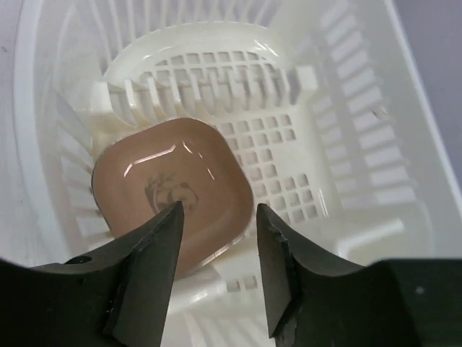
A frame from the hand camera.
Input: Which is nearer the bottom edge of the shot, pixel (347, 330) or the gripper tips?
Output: Pixel (347, 330)
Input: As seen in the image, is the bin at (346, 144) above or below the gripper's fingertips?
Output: Above
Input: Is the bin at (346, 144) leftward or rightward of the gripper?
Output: Right
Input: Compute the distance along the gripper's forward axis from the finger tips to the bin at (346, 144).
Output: 16.1 centimeters
